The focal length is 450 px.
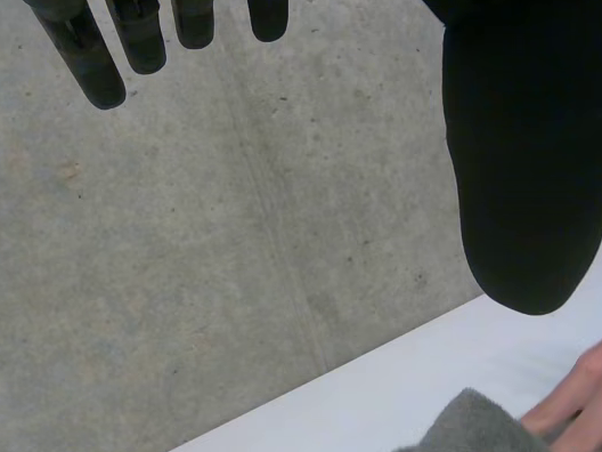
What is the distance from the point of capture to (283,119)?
682mm

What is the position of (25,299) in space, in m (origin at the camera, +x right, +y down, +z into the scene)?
(-0.357, 0.095, 0.566)

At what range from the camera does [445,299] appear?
2.580 feet

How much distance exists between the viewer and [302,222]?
0.696 metres

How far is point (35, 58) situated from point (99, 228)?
9.34 inches

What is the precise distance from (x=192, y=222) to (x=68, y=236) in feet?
0.535

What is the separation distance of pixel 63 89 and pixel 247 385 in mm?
489

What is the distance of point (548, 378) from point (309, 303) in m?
0.328

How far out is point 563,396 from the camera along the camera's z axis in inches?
13.60

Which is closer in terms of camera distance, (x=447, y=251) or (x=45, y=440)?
(x=45, y=440)

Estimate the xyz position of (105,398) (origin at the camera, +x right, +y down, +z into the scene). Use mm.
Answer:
(-265, 234, 601)

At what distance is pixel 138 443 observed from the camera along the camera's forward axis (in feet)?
2.023

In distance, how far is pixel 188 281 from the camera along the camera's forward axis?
63.7cm

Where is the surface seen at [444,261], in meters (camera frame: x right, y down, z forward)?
(0.247, 0.062, 0.786)

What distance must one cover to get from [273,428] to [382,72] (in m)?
0.570

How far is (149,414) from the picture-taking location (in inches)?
24.47

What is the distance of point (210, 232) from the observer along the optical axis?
647mm

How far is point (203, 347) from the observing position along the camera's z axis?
25.44 inches

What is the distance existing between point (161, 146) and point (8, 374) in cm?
35.6

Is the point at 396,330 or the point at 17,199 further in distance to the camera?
the point at 396,330
